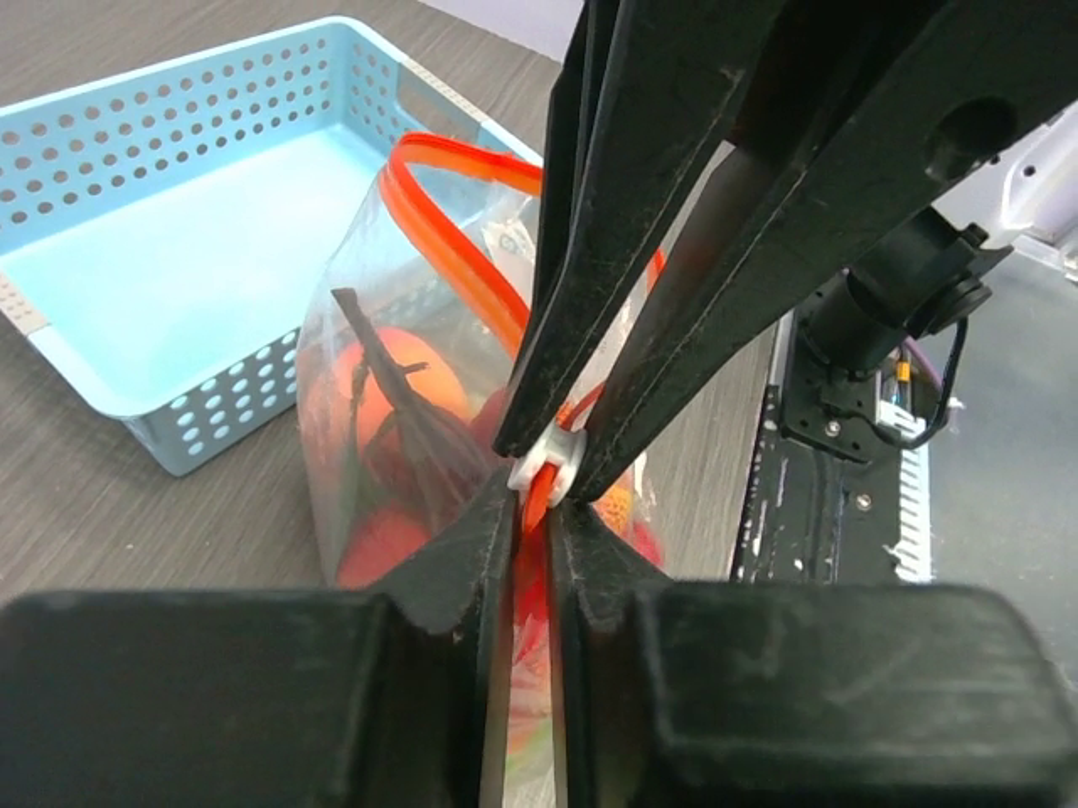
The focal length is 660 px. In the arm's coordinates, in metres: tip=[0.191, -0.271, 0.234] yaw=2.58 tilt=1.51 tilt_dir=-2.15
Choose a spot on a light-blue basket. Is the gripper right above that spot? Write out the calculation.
Light-blue basket: at (181, 194)
Going straight down, the gripper lands at: (529, 482)
Offset right in the picture ≈ -0.206 m
Offset up in the picture ≈ 0.307 m
Picture right, in the arm's axes = (cos(yaw), sin(yaw)) = (cos(2.58), sin(2.58)) = (-0.846, 0.533)
Picture up, in the arm's axes = (-sin(yaw), cos(yaw)) = (-0.533, -0.846)
Move = offset right × picture right + offset up × picture up = -0.206 × (-0.846, 0.533) + 0.307 × (-0.533, -0.846) = (0.011, -0.370) m
Goal = tip + move = (0.191, -0.271) + (0.011, -0.370) = (0.202, -0.641) m
Length of the move = √(0.011² + (-0.370)²) = 0.370 m
Lined up (within 0.02 m)? 0.370 ≥ 0.02, so no
